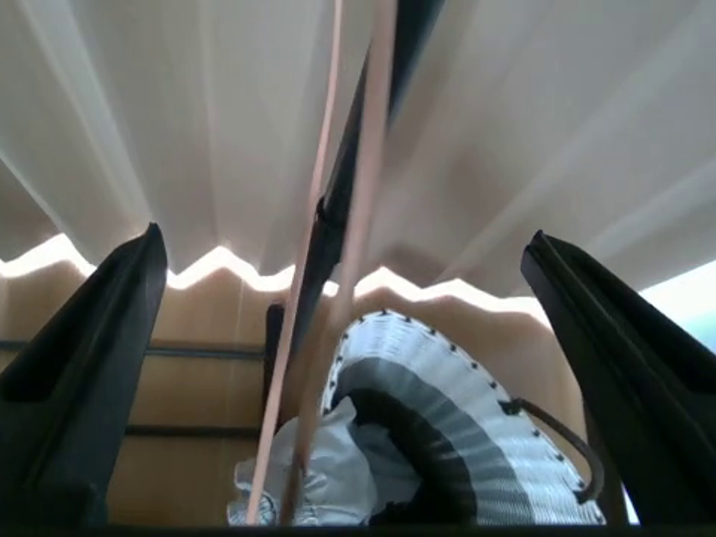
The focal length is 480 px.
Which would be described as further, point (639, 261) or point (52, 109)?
point (639, 261)

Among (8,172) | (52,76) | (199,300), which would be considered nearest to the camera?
(52,76)

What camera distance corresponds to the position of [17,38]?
49.8 cm

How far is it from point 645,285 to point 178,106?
2.989 ft

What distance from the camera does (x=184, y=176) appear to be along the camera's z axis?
801mm

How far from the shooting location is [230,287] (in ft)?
3.415

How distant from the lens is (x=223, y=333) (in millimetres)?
1007

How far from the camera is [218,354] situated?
98.7 centimetres

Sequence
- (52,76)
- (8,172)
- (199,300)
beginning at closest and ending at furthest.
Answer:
(52,76) < (8,172) < (199,300)

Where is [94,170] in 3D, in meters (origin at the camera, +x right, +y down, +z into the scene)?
(-0.429, -0.159, 0.753)

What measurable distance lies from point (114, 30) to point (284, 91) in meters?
0.209

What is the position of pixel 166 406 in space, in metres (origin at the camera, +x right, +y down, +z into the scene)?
(-0.382, 0.275, 0.934)

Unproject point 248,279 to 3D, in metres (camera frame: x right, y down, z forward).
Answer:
(-0.243, 0.025, 1.056)

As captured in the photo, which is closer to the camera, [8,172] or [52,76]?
[52,76]

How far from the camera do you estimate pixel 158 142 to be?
71.1 cm

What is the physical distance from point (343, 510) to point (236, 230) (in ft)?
2.059

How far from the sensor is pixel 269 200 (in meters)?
0.882

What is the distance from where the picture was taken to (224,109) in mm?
651

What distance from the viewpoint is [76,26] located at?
50.0 centimetres

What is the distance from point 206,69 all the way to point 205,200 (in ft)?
1.131

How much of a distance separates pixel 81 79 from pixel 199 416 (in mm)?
649

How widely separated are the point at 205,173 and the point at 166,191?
4.02 inches

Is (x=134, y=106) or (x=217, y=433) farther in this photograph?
(x=217, y=433)
